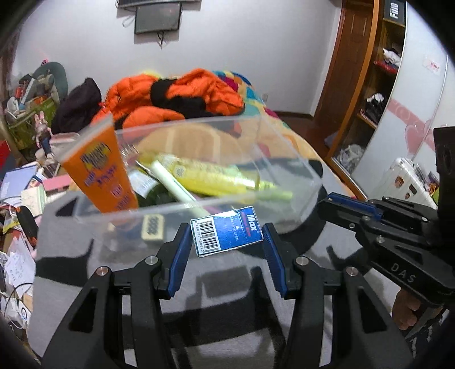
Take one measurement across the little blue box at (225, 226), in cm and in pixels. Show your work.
Physical size ~ 2.7 cm
Opposite edges: (222, 212), (230, 250)
Apparent size = sqrt((230 - 222)**2 + (250 - 212)**2) = 39 px
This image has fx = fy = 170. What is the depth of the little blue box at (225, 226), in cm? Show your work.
Distance = focal length * physical size / apparent size = 170 * 2.7 / 39 = 11.8 cm
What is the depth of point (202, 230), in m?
0.116
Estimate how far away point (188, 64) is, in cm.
138.2
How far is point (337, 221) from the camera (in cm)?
12.0
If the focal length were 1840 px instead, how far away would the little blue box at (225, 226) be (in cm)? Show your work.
Distance = focal length * physical size / apparent size = 1840 * 2.7 / 39 = 127.4 cm
